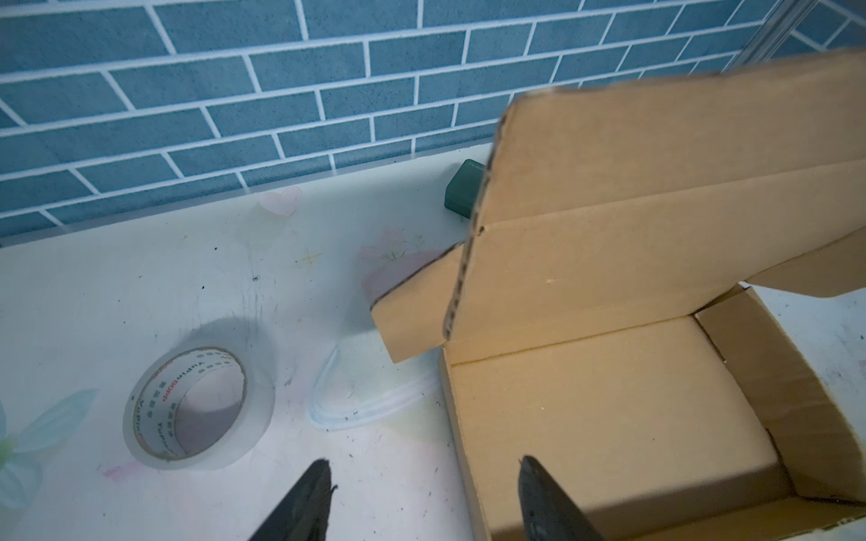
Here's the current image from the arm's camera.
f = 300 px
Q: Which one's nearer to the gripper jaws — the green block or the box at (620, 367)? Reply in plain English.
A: If you compare the green block and the box, the one nearest the gripper jaws is the box.
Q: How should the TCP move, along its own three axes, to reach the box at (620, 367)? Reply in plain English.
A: Using the gripper's own axes, the move from the fingertips to the box at (620, 367) is 20.0 cm to the right, 10.5 cm down and 17.4 cm forward.
